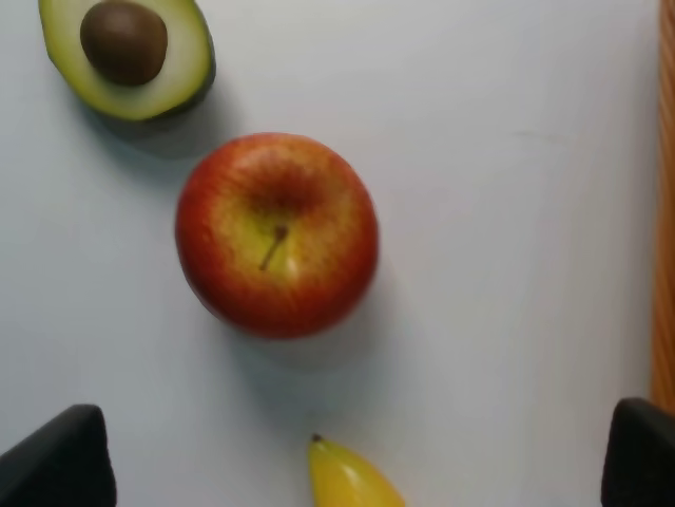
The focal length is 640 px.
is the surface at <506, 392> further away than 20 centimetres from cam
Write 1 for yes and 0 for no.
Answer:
1
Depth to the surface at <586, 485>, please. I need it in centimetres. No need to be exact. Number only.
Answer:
29
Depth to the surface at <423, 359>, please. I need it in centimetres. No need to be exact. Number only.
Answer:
29
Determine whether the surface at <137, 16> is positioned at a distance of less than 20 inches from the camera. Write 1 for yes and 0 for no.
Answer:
1
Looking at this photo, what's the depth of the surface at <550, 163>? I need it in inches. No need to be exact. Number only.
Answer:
12
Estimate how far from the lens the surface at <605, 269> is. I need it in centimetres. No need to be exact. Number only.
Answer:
30
